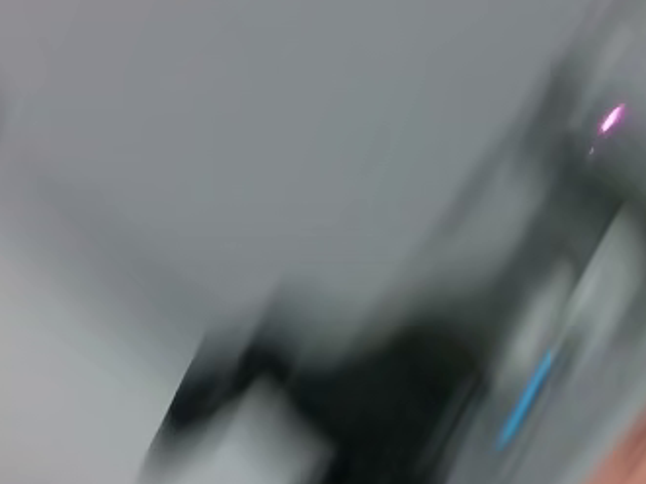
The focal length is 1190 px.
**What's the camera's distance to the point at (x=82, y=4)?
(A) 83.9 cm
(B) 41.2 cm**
(A)

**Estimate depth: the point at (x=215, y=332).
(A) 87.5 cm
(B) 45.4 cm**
(A)

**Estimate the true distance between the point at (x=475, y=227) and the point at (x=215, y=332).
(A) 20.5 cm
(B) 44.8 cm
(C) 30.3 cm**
(A)

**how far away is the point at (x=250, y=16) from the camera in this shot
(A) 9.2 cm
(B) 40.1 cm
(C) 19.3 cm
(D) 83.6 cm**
(D)

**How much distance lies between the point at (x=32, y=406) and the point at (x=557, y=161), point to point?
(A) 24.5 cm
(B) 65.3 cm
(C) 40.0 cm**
(C)

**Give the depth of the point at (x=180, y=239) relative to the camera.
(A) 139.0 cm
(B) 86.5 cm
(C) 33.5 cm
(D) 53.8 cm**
(B)

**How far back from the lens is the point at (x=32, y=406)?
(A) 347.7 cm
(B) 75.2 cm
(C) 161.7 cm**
(B)

